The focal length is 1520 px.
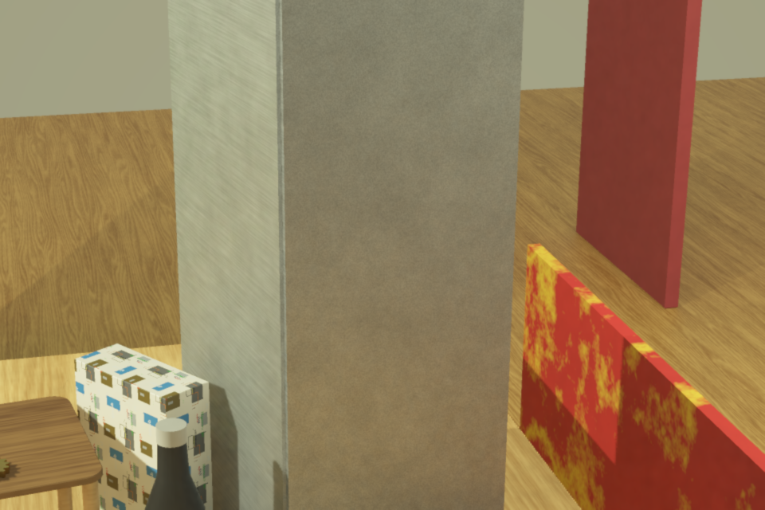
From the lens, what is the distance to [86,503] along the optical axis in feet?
5.07

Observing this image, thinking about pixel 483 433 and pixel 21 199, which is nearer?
pixel 483 433

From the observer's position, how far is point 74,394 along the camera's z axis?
2.08 metres

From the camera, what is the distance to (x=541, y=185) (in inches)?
203.66

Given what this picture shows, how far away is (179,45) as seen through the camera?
1.61 metres

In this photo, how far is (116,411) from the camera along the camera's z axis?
164.6cm

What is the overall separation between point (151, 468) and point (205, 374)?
0.406 feet

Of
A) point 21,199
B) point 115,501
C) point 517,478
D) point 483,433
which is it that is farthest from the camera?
point 21,199

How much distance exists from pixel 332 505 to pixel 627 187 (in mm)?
2892

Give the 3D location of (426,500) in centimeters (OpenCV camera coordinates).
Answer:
(4.6, 25.3, 157.4)

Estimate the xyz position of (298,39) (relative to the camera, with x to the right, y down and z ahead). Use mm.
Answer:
(-75, -191, 1353)

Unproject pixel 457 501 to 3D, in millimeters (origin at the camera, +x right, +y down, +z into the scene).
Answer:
(79, 258, 1593)

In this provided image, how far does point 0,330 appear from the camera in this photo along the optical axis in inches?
154.75

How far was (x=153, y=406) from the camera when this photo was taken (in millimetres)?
1598

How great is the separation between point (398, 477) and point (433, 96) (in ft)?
1.30

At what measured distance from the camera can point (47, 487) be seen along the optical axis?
1507 millimetres

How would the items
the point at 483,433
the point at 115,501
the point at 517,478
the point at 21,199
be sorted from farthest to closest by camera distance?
the point at 21,199 → the point at 517,478 → the point at 115,501 → the point at 483,433

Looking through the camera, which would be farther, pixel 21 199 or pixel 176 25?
pixel 21 199

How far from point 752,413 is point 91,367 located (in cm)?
219.3

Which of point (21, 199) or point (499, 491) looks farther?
point (21, 199)

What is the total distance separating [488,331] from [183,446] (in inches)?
12.84

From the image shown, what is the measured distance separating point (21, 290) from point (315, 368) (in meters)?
2.89

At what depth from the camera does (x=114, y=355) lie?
1.69m
